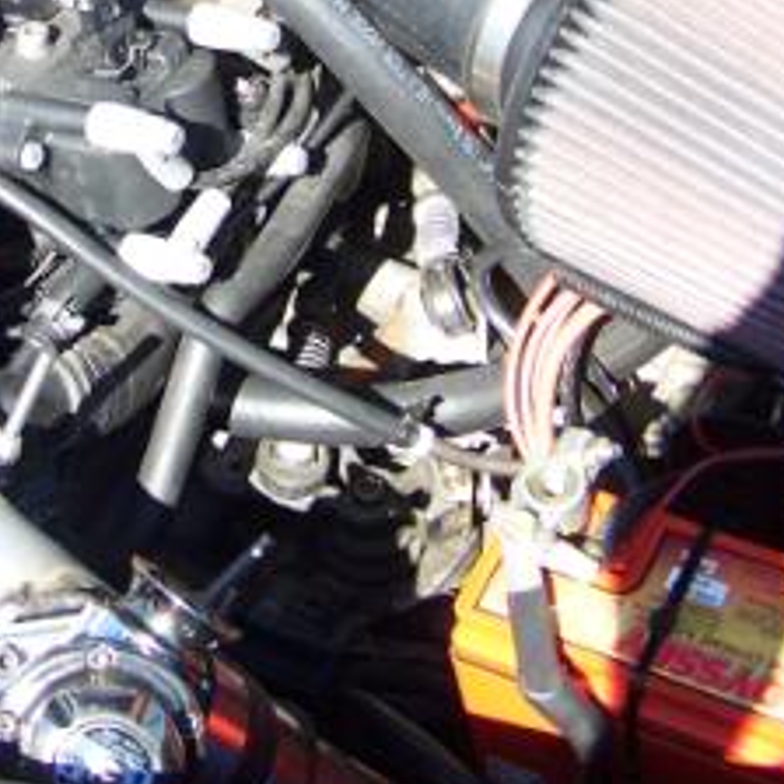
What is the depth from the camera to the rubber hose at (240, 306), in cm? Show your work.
Opposite edges: (353, 123), (143, 492)
Physical size across the view: about 19.5 cm
Size in pixels = sqrt((353 - 143)^2 + (492 - 123)^2) = 425 px
Focal length: about 2330 px
Distance from the camera = focal length * physical size / size in pixels = 2330 * 19.5 / 425 = 106.9 cm
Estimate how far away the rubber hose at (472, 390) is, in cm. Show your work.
Opposite edges: (225, 420), (662, 349)
Physical size across the view: about 18.8 cm
Size in pixels = sqrt((662 - 225)^2 + (420 - 349)^2) = 443 px
Distance from the camera = focal length * physical size / size in pixels = 2330 * 18.8 / 443 = 98.9 cm
